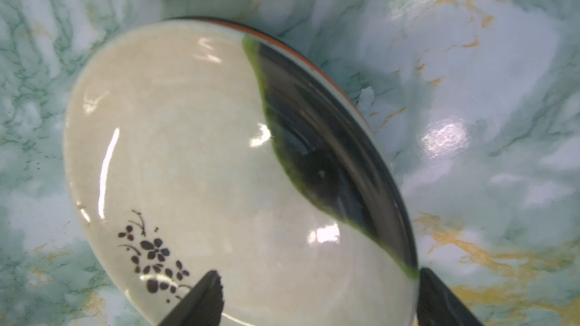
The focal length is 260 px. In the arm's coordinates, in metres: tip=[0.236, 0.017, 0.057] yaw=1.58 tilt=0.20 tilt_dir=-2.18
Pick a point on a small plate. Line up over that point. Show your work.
Small plate: at (228, 173)
Going straight down, the gripper lands at: (328, 200)
Offset right in the picture ~ -0.046 m
Offset up in the picture ~ 0.020 m
Picture right, in the arm's axes = (cos(yaw), sin(yaw)) = (cos(1.58), sin(1.58)) = (-0.009, 1.000)
Picture up, in the arm's axes = (-sin(yaw), cos(yaw)) = (-1.000, -0.009)
Move = offset right * picture right + offset up * picture up = -0.046 * (-0.009, 1.000) + 0.020 * (-1.000, -0.009) = (-0.020, -0.046) m
New position = tip + move = (0.236, 0.017) + (-0.020, -0.046) = (0.216, -0.029) m
Length of the move = sqrt((-0.020)**2 + (-0.046)**2) = 0.050 m
Already lined up (within 0.02 m)? 0.050 >= 0.02, so no
